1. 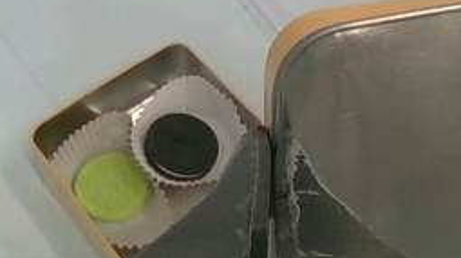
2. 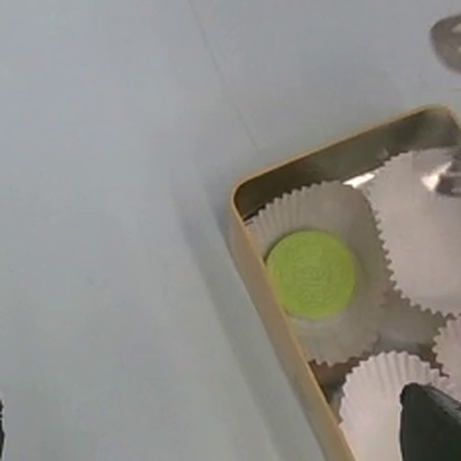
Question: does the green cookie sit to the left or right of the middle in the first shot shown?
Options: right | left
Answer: left

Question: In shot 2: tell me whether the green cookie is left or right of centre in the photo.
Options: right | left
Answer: right

